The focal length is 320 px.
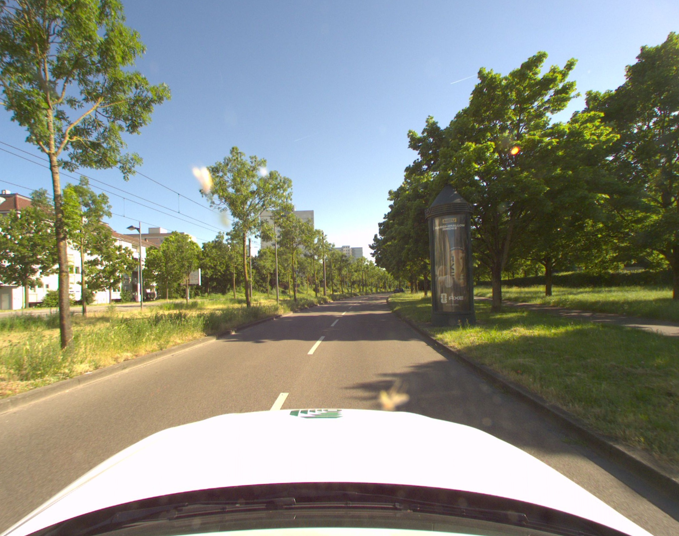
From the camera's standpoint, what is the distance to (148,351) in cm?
678

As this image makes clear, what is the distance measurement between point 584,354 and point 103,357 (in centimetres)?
866

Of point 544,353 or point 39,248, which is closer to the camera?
point 544,353

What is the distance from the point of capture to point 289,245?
2750 centimetres

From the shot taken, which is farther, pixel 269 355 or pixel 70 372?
pixel 269 355

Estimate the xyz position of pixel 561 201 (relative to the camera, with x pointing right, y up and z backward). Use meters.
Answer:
(7.82, 2.29, -12.35)

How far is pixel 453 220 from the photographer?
11.9 metres

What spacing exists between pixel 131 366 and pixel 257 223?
1298 centimetres

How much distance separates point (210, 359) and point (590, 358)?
713 centimetres

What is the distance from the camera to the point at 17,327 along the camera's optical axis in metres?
11.4

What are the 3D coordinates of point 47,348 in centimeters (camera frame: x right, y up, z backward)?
(-566, -152, -562)

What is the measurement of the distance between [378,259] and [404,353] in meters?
39.3

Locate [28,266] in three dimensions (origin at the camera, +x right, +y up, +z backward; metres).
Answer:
(-29.30, 0.23, -27.62)

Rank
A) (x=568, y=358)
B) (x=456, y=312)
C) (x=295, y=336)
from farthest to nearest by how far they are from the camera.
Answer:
(x=456, y=312), (x=295, y=336), (x=568, y=358)

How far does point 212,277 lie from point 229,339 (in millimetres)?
54556

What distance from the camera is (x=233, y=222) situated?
17665mm

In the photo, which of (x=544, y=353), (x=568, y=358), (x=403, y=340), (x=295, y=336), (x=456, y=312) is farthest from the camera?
(x=456, y=312)

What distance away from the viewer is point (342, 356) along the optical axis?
24.1 ft

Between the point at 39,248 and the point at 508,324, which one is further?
the point at 39,248

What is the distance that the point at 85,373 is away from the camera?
5019 millimetres

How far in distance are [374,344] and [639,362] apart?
5255 mm

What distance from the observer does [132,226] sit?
70.2ft

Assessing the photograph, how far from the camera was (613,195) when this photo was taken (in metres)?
13.3
